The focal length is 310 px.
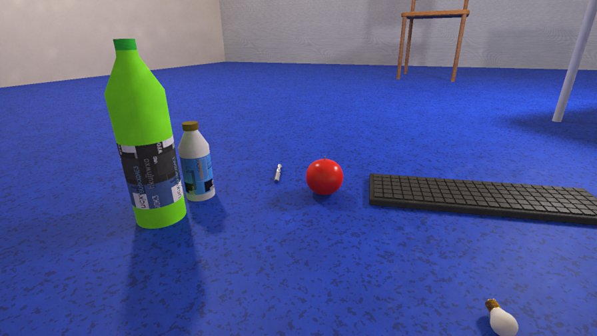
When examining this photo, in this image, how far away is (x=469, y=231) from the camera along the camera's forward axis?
0.530m

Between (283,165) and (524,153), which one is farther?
(524,153)

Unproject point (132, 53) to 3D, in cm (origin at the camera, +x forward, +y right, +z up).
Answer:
(46.8, -25.2, 17.4)

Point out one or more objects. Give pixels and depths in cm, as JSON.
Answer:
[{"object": "keyboard", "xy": [484, 198], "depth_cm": 60.1}, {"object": "bottle", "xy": [144, 139], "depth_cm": 48.9}, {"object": "bulb", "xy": [501, 319], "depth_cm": 33.7}]

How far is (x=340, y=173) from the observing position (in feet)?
2.071

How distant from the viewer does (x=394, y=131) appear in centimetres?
109.0

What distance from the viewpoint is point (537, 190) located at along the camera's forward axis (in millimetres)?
627

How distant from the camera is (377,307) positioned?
38.3cm

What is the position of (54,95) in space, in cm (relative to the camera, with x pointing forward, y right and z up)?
(189.0, -149.2, 44.2)

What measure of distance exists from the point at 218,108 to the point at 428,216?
116.5cm

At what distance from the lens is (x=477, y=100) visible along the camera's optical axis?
1575 mm

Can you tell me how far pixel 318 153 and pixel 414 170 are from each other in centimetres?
26.7

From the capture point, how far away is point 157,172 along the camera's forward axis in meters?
0.516

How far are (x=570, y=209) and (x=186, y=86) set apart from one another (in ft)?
7.115

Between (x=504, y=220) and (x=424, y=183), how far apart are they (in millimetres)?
158

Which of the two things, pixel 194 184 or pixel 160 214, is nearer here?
pixel 160 214

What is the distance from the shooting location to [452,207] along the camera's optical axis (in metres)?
0.580
